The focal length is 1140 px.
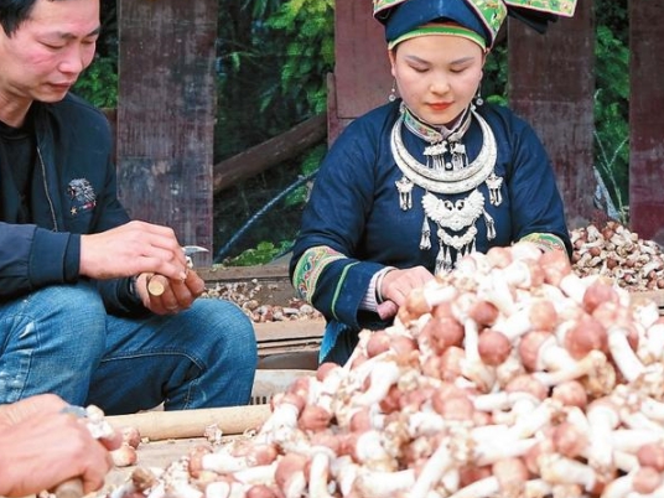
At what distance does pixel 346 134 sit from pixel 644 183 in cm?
266

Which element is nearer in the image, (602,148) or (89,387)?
(89,387)

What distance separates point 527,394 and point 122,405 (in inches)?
61.8

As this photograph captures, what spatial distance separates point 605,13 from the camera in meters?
6.90

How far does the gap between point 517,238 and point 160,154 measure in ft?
7.13

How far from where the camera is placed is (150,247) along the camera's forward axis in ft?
8.31

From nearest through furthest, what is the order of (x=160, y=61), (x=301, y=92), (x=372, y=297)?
(x=372, y=297)
(x=160, y=61)
(x=301, y=92)

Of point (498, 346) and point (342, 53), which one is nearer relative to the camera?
point (498, 346)

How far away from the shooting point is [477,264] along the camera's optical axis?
1.89 m

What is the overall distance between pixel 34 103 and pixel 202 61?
7.05 ft

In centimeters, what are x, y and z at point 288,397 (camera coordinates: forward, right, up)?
(199, -8, -26)

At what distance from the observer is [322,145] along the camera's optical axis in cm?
643

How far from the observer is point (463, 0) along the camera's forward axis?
2.93m

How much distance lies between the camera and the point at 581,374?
1.63m

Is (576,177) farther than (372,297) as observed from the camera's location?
Yes

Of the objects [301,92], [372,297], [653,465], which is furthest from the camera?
[301,92]

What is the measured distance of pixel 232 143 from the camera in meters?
6.35

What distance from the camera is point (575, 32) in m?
5.18

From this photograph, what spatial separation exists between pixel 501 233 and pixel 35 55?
4.32 ft

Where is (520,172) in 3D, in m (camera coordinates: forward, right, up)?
(3.19, 0.53, 0.21)

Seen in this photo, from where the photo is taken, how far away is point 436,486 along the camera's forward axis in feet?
5.20

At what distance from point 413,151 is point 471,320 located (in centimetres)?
143

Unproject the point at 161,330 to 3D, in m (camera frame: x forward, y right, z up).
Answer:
(2.84, -0.42, -0.20)
